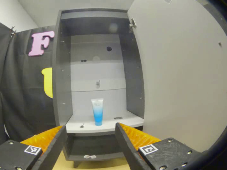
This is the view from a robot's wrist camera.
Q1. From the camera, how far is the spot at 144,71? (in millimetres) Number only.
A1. 417

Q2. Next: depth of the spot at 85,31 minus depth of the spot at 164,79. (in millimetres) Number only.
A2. 295

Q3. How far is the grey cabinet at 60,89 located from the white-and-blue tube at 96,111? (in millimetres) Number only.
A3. 188

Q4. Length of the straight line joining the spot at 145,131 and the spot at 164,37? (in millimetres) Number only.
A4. 412

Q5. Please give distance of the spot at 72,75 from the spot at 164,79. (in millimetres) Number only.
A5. 545

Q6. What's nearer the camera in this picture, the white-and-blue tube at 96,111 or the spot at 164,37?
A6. spot at 164,37

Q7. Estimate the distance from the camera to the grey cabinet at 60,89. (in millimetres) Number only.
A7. 373

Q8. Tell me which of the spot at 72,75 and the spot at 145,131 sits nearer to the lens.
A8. spot at 145,131

